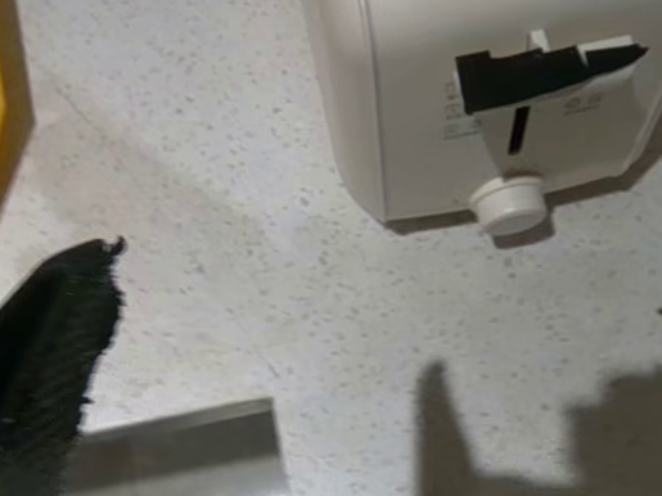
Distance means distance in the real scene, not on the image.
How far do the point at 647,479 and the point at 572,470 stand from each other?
33 mm

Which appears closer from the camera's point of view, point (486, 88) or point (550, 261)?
point (486, 88)

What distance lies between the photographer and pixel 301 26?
448 mm

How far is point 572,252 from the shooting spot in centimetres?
39.7

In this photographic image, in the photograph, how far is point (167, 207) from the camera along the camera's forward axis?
419 mm

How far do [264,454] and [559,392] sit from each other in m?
0.139

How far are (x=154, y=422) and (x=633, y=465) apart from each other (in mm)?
220

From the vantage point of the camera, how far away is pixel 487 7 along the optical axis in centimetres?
25.9

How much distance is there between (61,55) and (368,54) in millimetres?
249

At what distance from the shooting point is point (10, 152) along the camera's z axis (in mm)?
436

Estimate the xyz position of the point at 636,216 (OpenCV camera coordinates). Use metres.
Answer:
(0.146, -0.015, 0.401)

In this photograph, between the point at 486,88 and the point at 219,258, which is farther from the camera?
the point at 219,258

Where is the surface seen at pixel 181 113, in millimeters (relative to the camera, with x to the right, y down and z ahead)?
(-78, -69, 436)

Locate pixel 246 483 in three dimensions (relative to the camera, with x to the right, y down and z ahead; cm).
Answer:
(-4.0, 10.9, 37.4)

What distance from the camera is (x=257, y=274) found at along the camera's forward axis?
1.326 feet

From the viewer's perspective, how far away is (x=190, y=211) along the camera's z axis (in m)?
0.417

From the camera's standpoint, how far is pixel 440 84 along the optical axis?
10.95 inches

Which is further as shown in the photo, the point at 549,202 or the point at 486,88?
the point at 549,202

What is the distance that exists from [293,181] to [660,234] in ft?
0.587

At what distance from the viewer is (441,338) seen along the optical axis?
388 millimetres

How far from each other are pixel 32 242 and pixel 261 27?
16.4 cm
